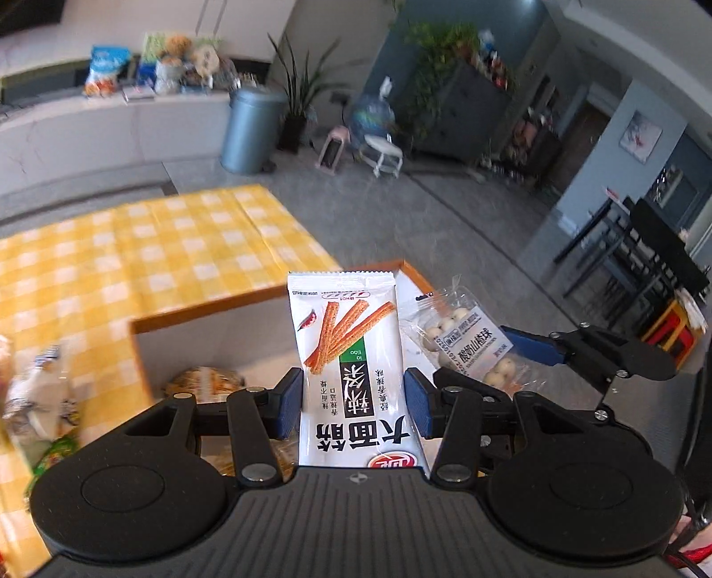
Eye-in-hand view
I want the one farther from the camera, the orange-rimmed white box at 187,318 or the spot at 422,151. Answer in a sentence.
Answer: When the orange-rimmed white box at 187,318 and the spot at 422,151 are compared by camera distance, the farther is the spot at 422,151.
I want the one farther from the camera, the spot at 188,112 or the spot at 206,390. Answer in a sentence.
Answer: When the spot at 188,112 and the spot at 206,390 are compared by camera distance, the farther is the spot at 188,112.
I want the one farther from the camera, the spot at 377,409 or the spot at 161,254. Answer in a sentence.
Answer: When the spot at 377,409 and the spot at 161,254 are compared by camera distance, the farther is the spot at 161,254.
